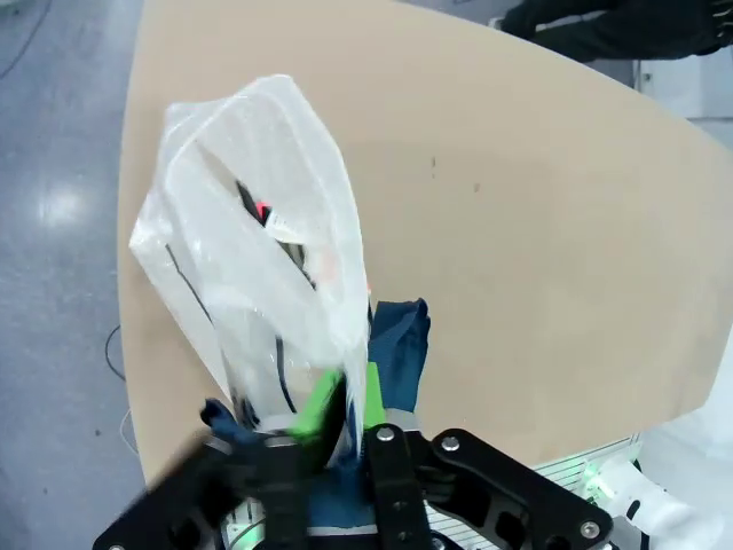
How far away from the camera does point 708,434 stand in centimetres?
117.0

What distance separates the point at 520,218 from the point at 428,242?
0.405 feet

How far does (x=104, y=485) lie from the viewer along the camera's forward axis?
134.6cm

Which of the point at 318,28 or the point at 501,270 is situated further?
the point at 501,270

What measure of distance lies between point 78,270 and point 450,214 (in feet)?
4.19

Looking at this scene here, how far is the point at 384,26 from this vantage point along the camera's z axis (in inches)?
14.85

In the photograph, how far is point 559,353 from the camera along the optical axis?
21.02 inches

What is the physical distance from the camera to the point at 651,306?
575 mm

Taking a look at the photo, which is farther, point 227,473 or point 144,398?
point 144,398

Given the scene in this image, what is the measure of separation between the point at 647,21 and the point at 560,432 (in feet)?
3.46

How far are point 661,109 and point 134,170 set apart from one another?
2.376 feet

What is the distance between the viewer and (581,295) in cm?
52.1

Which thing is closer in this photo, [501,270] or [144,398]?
[144,398]

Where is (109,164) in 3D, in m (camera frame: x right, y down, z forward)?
(-0.818, -0.371, 1.113)

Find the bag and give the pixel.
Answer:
[269, 264]

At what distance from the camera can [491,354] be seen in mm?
501

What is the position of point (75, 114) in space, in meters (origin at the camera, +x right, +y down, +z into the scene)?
(-0.947, -0.543, 1.038)

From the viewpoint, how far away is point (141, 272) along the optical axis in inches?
14.52
